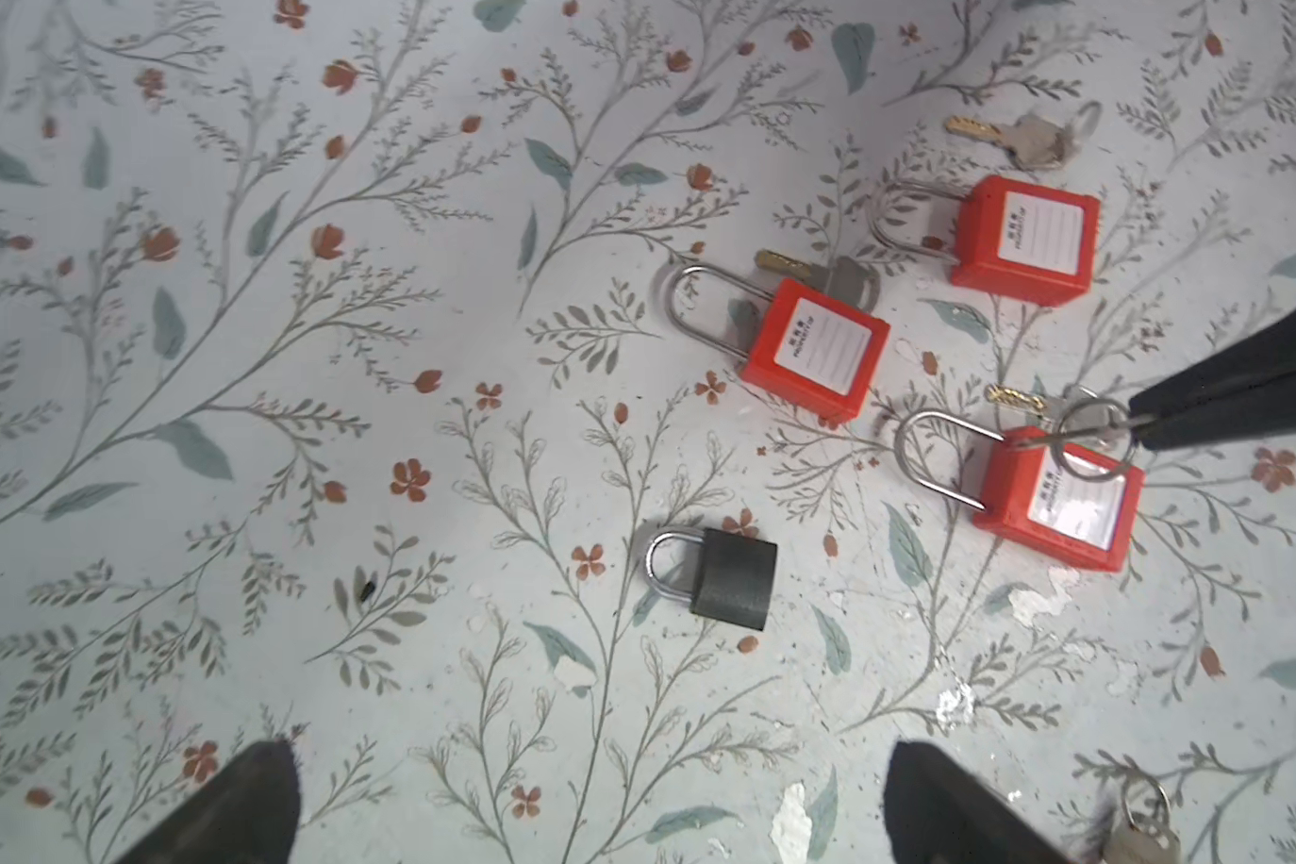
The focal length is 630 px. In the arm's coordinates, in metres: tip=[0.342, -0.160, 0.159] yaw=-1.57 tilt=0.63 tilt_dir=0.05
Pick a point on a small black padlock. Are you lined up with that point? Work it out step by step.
Small black padlock: at (735, 564)
Where the gripper would land, going straight down: (598, 620)
Gap right in the picture ≈ 0.052 m
Gap up in the picture ≈ 0.020 m
Picture right, in the arm's axes = (cos(yaw), sin(yaw)) = (cos(-1.57), sin(-1.57)) = (0.001, -1.000)
Picture up, in the arm's axes = (-sin(yaw), cos(yaw)) = (1.000, 0.001)
Move = gap right × picture right + gap up × picture up = 0.052 × (0.001, -1.000) + 0.020 × (1.000, 0.001) = (0.020, -0.052) m
Target = tip + move = (0.342, -0.160) + (0.020, -0.052) = (0.362, -0.212) m
Distance to move = √(0.020² + (-0.052)²) = 0.056 m
Lined up (within 0.02 m)? 0.056 ≥ 0.02, so no
